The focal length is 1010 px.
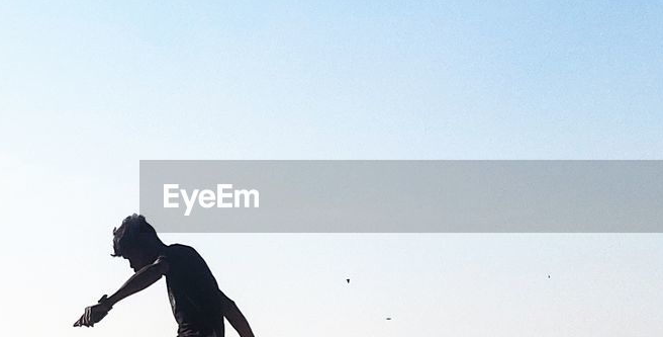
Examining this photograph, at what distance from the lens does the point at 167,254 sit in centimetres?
827

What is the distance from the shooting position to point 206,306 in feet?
27.0

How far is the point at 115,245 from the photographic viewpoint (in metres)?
8.56

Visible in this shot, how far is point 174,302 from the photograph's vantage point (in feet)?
27.2

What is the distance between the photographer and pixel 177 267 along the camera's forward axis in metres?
8.25

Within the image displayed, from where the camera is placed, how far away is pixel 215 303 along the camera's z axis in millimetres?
8287

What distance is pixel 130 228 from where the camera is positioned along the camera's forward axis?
27.8 feet

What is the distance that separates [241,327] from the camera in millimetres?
8506

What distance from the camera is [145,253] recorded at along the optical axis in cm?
843
